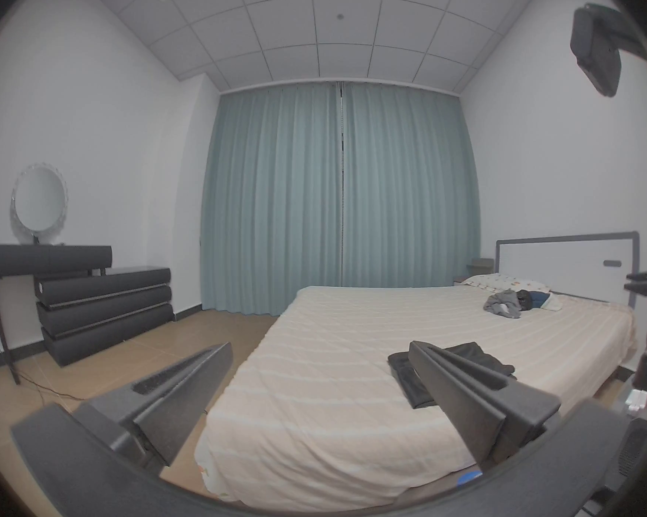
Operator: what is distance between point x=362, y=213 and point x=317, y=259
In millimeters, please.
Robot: Around 675 millimeters, point to point.
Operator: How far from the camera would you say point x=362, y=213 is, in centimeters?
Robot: Depth: 195.5 centimeters.
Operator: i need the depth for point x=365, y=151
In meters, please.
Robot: The camera is 1.922 meters from point x=365, y=151.
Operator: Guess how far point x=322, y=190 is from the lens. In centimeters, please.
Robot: The depth is 195.8 centimeters.
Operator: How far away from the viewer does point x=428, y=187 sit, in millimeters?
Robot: About 1912 millimeters from the camera.
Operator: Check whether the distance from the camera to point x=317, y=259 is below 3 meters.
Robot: yes
